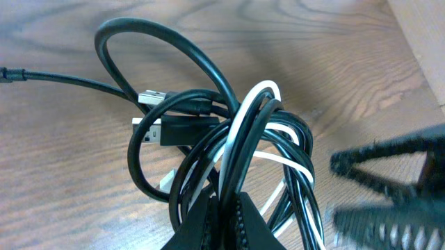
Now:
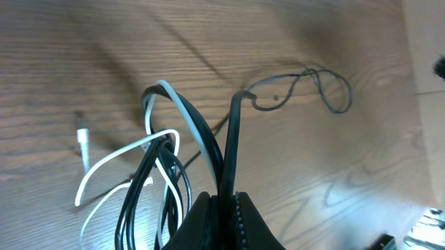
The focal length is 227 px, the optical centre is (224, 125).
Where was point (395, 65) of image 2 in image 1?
[402, 78]
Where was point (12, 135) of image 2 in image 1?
out of view
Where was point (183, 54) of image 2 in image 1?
[107, 128]
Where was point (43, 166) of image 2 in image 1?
out of view
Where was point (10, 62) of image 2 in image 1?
out of view
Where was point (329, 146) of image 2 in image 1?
[329, 198]
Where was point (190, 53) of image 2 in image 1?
[117, 125]
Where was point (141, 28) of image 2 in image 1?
[49, 109]
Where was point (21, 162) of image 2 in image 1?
out of view
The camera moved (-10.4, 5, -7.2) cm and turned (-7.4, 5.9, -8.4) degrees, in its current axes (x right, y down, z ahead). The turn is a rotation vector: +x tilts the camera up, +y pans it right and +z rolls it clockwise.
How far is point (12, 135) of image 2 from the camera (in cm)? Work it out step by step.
Match in image 1: out of view, so can't triangulate
Depth ≈ 22.2 cm
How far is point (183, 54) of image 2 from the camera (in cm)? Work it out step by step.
Match in image 1: (107, 128)
Lens distortion: small
Without the rotation = (107, 128) rotated by (7.4, -5.9, 8.4) degrees = (77, 78)
Shift in x = 77 − 183 = -106 px
Pixels from centre = 77 − 224 = -147 px
Depth = (focal length × move right − pixels from centre × move ahead) / shift = (227 × (-10.4) − (-147) × (-7.2)) / (-106) = (-2360.8 − 1058.4) / (-106) = -3419.2 / (-106) = 32.3 cm
